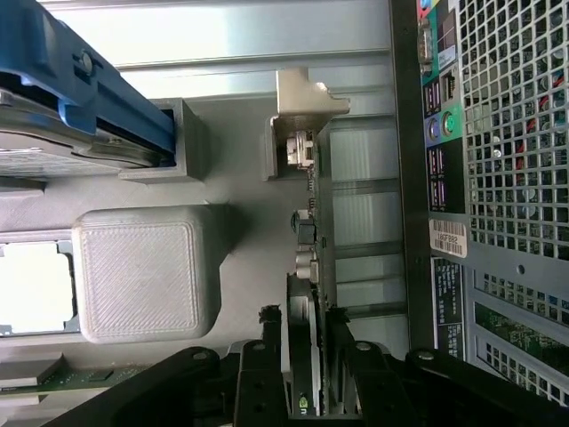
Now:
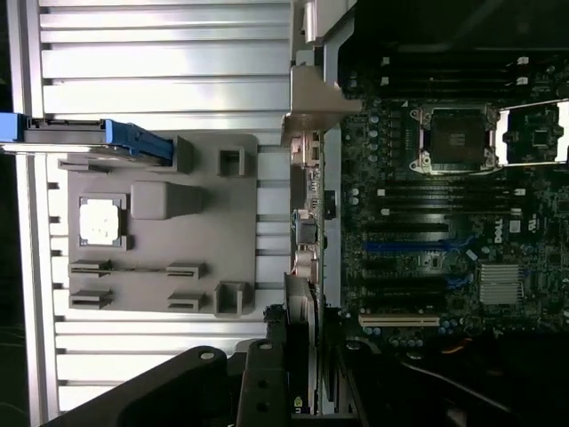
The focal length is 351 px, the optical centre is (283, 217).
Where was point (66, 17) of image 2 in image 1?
out of view
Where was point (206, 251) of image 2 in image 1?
[247, 322]
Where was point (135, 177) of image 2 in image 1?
[100, 194]
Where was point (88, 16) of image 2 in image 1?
out of view
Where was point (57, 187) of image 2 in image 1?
out of view
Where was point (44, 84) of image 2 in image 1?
out of view
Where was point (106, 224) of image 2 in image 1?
[49, 292]
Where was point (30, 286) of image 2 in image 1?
out of view
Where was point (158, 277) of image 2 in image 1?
hidden
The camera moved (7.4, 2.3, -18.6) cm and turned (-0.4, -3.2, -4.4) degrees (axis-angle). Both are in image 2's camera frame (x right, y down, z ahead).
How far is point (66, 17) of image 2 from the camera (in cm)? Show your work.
Same point in image 1: out of view, so can't triangulate
Depth by eye ≈ 40.0 cm
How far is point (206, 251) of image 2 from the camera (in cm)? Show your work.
Same point in image 1: (247, 322)
Lens distortion: small
Without the rotation = (247, 322) rotated by (0.4, 3.2, 4.4) degrees = (259, 317)
Disparity in y = 317 - 251 = 66 px
Pixels from centre = 317 - 217 = 100 px
Depth = (focal length · move down - pixels from centre · move ahead) / disparity = (351 · 2.3 - 100 · (-18.6)) / 66 = (807.3 - (-1860)) / 66 = 2667.3 / 66 = 40.4 cm
